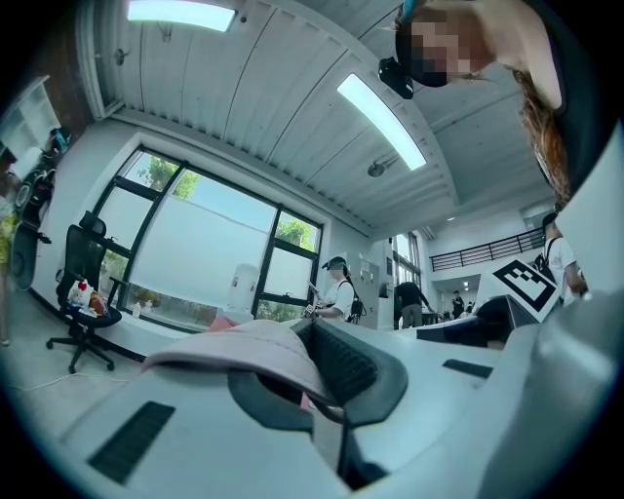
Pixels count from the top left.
Prompt: The surface at (268, 238) — depth?
Response: 2.35 metres.

Prompt: The surface at (284, 293) — depth?
Response: 2.28 metres.

Prompt: The surface at (369, 124) — depth?
Response: 1.41 metres.

Prompt: The surface at (312, 157) — depth?
Response: 2.00 metres.

Prompt: The surface at (351, 165) — depth?
Response: 2.03 metres.

Prompt: The surface at (203, 249) — depth?
Response: 1.79 metres.

Prompt: How far is the surface at (312, 262) from where the picture was taken?
Response: 2.73 metres.

Prompt: Taking depth into account, what's the distance between the surface at (312, 262) and the surface at (203, 249)?
Response: 1.81 metres.

